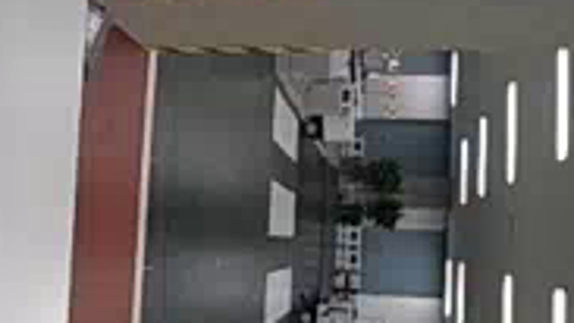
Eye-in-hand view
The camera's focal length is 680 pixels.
What's the depth of the point at (189, 195) in this frame (cm)? No need to be exact. Just the number.
=> 385
What is the depth value of the point at (170, 120) (cm)? No need to be exact. Just the number.
=> 346
Next, the distance between the point at (183, 54) and the point at (170, 120). (in cm) No need to be exact. Just the number.
=> 41
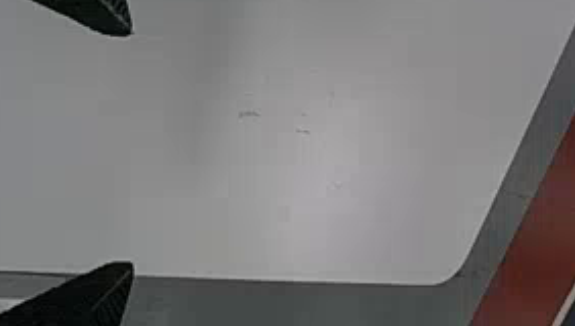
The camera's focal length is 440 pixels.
What's the depth of the point at (164, 288) in this frame (cm)? No need to be exact. Just the number.
=> 129
What is the depth value of the point at (315, 115) (cm)? No need to be exact. Just the number.
=> 34
Next, the distance between the point at (80, 33) and the point at (315, 115). (in cm) No need to be exact. Just the number.
=> 17
